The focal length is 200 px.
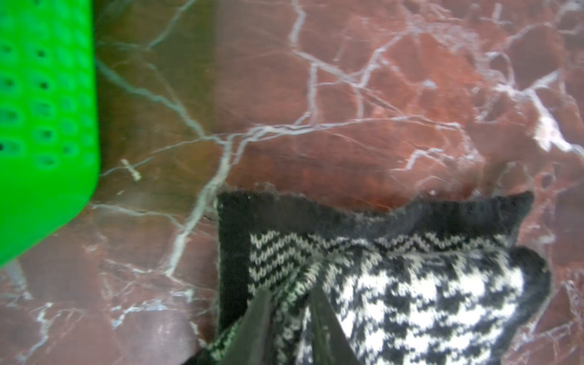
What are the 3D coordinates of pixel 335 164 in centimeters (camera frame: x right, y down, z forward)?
(2.7, -1.0, 12.7)

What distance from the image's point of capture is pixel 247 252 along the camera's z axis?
4.74 inches

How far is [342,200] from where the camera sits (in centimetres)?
13.0

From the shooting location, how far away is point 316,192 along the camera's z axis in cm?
12.6

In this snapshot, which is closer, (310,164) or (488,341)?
(310,164)

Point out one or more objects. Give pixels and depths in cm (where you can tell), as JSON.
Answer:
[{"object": "basket", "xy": [43, 126]}, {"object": "scarf", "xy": [395, 284], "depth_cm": 12.4}]

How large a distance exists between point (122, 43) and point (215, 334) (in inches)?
6.21

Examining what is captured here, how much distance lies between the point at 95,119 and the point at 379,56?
0.152 metres

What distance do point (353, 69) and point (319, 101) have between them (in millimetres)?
28

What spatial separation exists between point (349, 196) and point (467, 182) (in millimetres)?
90

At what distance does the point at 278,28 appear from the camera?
113 mm

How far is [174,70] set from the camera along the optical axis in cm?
10.6

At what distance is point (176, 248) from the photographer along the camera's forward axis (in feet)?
0.379

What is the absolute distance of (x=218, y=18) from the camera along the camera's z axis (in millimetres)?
107

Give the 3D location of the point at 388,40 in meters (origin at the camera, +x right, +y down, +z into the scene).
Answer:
(0.060, -0.080, 0.124)

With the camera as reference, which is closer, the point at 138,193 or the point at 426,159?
the point at 138,193

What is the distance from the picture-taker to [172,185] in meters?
0.112
